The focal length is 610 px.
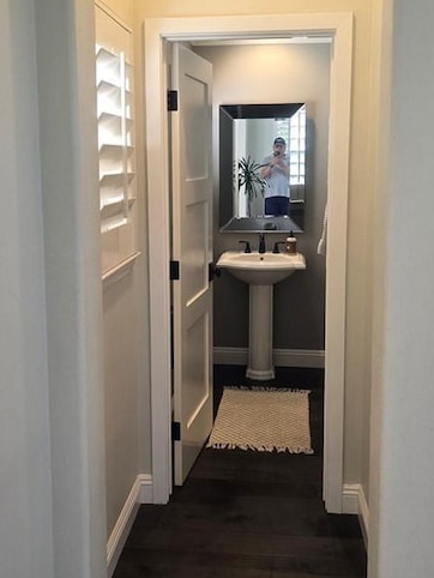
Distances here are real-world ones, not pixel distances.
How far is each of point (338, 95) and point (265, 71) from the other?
5.99 ft

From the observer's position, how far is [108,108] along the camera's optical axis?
2.15m

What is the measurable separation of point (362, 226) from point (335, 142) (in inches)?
14.7

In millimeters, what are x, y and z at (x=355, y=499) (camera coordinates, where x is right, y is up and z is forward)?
(617, -927, 2824)

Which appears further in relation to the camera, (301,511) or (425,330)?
(301,511)

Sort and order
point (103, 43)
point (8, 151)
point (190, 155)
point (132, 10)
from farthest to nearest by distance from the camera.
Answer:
point (190, 155) > point (132, 10) > point (103, 43) > point (8, 151)

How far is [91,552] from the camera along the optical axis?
5.97ft

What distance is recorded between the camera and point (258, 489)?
303cm

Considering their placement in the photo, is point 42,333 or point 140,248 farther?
point 140,248

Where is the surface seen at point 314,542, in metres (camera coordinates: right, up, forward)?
(0.40, -1.04, 2.64)

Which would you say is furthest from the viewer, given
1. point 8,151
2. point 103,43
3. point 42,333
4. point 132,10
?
point 132,10

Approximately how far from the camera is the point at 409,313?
158cm

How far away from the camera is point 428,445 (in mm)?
1642

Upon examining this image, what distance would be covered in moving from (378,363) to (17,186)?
105cm

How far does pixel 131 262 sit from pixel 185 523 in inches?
46.0

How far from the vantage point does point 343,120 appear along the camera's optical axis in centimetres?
249

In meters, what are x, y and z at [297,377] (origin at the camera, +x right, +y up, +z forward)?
(0.58, -0.62, 4.49)

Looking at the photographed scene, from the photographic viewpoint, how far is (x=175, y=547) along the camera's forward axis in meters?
2.60

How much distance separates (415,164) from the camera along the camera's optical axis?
151cm

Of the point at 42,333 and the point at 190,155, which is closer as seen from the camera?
the point at 42,333

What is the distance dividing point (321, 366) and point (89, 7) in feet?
11.3

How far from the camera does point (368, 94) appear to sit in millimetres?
2446

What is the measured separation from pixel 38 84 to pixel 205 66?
1.70 meters
